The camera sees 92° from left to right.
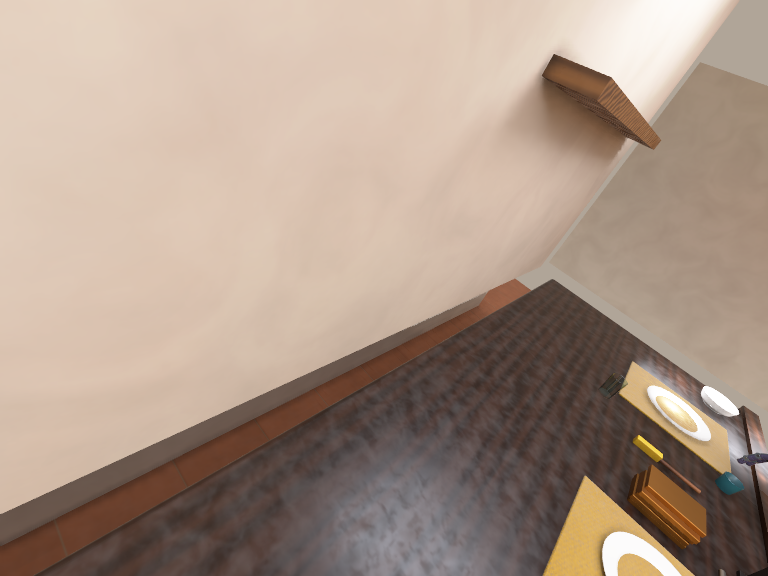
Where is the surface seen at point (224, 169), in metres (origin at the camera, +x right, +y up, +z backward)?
(-0.211, 0.157, -0.495)

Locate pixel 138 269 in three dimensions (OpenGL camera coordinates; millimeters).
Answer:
(-329, 25, -500)

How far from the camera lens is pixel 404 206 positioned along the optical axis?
2.841ft

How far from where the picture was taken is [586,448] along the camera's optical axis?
1336mm

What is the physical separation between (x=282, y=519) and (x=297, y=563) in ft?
0.283

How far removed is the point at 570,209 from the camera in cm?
211.8

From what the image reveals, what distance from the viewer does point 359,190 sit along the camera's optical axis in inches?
28.20

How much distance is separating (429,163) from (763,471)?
2.072 metres

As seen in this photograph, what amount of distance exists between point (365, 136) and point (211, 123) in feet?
0.872

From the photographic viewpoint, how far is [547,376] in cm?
160.7

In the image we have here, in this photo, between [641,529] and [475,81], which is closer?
[475,81]

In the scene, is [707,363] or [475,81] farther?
[707,363]

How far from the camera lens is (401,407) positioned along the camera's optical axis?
3.778 feet

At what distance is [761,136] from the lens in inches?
165.91

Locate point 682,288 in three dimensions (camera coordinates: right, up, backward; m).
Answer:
(3.938, -0.007, -4.927)

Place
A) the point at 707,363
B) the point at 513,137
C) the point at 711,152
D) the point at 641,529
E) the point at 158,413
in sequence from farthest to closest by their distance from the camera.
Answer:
the point at 707,363
the point at 711,152
the point at 641,529
the point at 513,137
the point at 158,413

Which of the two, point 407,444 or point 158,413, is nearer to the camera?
point 158,413

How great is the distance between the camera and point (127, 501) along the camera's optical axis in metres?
1.463

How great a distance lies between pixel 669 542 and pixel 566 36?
4.813ft

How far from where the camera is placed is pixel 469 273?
155.1cm

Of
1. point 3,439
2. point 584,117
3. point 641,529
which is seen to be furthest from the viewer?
point 584,117

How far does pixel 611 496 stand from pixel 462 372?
1.956 feet

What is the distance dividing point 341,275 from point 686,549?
1351 millimetres
